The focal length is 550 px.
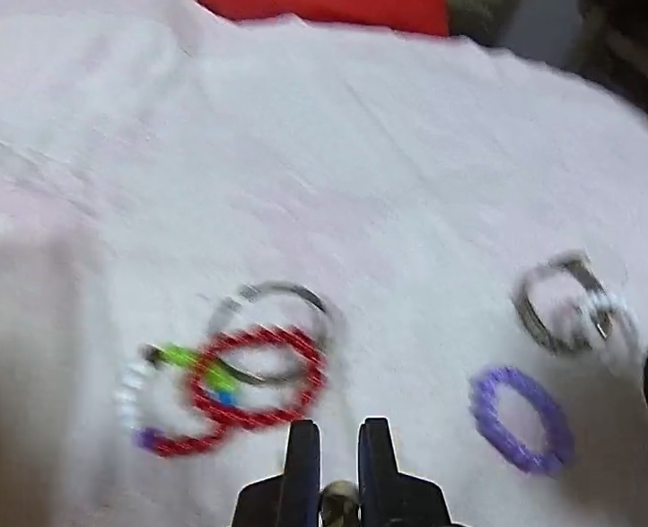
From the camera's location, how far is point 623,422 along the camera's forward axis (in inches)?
10.54

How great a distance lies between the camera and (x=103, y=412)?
0.227 meters

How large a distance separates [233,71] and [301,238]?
0.262 m

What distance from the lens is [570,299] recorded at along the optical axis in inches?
13.17

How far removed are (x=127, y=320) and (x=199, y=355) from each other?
4.6cm

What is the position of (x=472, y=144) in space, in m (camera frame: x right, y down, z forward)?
(0.130, -0.106, 0.465)

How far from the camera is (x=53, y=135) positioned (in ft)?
1.246

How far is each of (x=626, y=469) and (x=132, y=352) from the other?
0.863 ft

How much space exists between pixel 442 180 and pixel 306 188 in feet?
0.356

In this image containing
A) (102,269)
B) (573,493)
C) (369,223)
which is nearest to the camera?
(573,493)

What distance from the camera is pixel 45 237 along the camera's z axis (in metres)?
0.293

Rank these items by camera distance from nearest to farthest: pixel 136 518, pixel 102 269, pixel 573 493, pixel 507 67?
pixel 136 518 → pixel 573 493 → pixel 102 269 → pixel 507 67

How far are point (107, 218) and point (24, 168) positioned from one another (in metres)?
0.088

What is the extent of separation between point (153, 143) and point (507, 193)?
10.62 inches

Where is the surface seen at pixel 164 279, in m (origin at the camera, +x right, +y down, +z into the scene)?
(-0.087, 0.008, 0.291)

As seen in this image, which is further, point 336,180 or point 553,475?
point 336,180

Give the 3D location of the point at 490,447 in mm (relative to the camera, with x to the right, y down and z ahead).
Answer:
(80, 88, 245)

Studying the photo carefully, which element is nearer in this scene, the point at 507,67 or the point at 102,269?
the point at 102,269

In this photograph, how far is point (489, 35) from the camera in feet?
3.419

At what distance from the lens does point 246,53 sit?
1.801 ft

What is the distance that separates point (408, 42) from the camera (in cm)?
66.0

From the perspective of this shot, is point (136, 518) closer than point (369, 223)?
Yes

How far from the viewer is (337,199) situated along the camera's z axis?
14.18 inches
